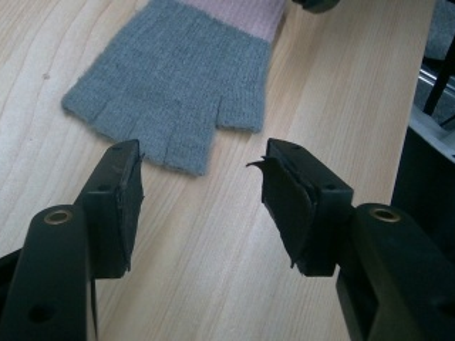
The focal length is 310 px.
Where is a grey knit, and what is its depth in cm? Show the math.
Position in the image: (171, 84)
Edge pixels: (109, 47), (260, 129)
Span in pixels = √((260 - 109)² + (129 - 47)²) = 172 px
True span ≈ 11.0 cm
Distance from the camera = focal length × true span / span in pixels = 310 × 11.0 / 172 = 19.8 cm
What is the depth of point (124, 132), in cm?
18.3
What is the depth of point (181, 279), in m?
0.168
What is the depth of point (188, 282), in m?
0.169
